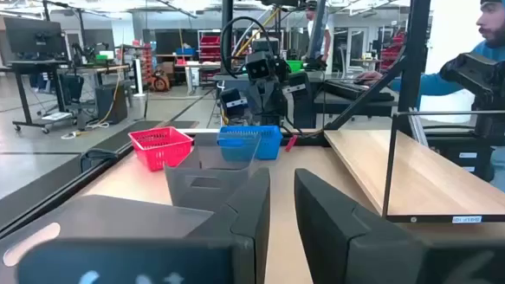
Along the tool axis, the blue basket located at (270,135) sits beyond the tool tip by 42.6cm.
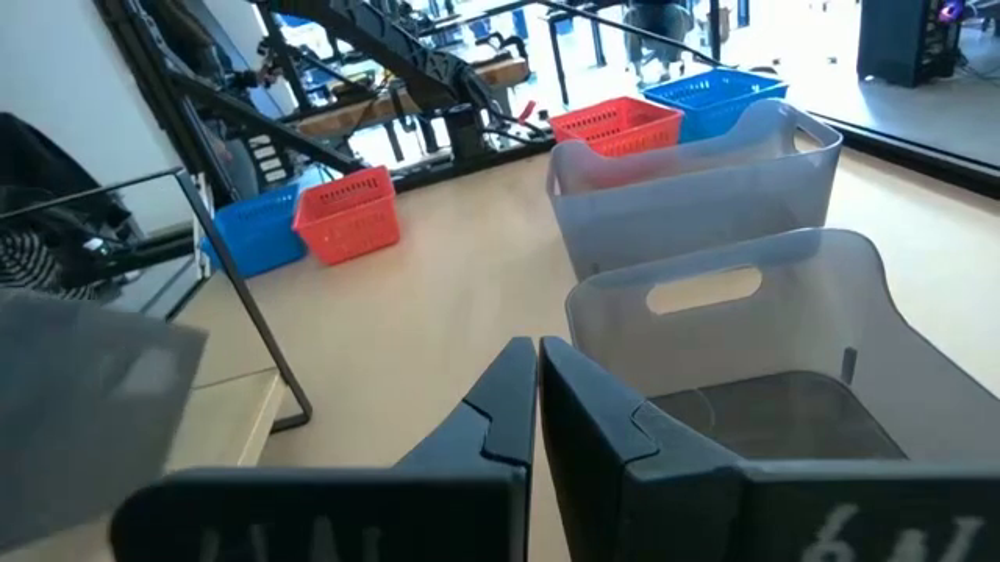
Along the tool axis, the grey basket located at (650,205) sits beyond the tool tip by 25.9cm.
